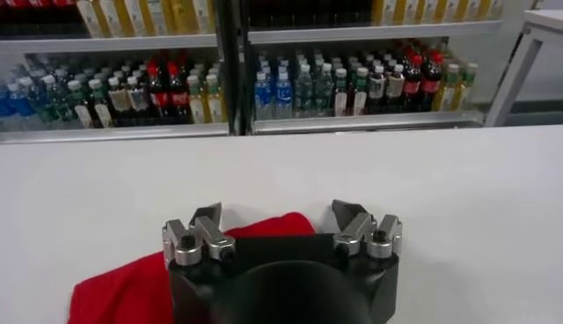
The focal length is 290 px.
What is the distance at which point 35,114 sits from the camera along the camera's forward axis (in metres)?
1.025

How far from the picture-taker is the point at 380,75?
1041mm

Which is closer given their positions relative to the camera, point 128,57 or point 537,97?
point 128,57

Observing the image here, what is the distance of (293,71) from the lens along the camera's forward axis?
1088 mm

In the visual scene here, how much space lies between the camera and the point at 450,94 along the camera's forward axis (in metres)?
1.077

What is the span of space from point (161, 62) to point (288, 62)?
0.464 metres

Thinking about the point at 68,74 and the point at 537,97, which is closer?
the point at 68,74

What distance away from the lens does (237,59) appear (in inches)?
37.08

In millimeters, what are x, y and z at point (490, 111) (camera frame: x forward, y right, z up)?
(985, 710, 179)

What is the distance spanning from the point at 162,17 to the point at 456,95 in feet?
3.569

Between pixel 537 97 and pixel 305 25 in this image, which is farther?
pixel 537 97

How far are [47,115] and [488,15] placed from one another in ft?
5.162

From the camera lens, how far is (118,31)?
0.920 meters

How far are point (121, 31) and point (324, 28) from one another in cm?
65.6

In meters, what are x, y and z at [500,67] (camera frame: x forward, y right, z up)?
(1.040, 0.785, 0.349)

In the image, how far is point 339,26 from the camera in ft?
3.118

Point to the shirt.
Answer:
[136, 290]

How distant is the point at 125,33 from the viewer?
92.6cm
